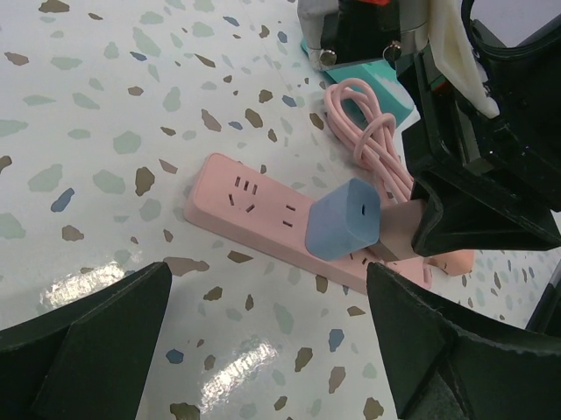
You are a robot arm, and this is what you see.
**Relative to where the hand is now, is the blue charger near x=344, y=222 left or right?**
Right, no doubt.

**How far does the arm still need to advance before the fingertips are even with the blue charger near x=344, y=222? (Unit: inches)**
1.9 in ahead.

